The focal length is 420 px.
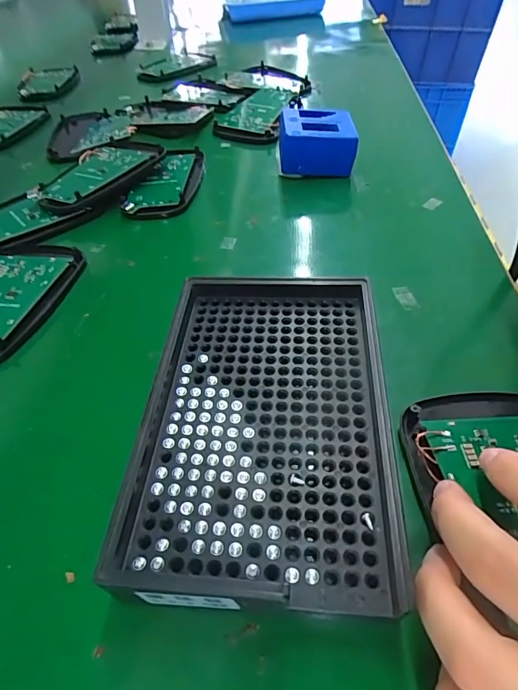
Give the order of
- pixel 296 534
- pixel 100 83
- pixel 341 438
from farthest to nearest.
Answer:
pixel 100 83
pixel 341 438
pixel 296 534

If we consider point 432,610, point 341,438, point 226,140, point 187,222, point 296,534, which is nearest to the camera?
point 432,610

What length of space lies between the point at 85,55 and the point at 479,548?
2.353ft

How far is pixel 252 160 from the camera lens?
0.353 m

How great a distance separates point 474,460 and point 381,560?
0.054 metres

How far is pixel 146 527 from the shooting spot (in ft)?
0.456

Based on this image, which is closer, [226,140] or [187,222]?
[187,222]

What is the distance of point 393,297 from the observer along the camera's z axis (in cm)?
22.5

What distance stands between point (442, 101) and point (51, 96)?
1.491 meters

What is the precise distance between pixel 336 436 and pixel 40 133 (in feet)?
1.580

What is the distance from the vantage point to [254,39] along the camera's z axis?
26.43 inches

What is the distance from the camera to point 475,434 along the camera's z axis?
0.161m

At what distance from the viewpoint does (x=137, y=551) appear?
134 mm

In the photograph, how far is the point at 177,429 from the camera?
0.536ft

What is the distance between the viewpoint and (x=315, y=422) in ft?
0.528

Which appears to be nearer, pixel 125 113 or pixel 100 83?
pixel 125 113

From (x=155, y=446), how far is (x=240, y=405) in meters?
0.036

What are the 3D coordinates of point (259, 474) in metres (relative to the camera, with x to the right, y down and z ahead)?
(0.000, 0.046, 0.149)

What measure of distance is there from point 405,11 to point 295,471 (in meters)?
1.681

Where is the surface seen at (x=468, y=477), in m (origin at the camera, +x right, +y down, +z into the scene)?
(0.075, 0.048, 0.151)

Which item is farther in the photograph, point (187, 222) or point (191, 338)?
point (187, 222)

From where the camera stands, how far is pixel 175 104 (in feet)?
1.388

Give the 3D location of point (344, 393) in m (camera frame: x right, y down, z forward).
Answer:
(0.034, 0.020, 0.169)
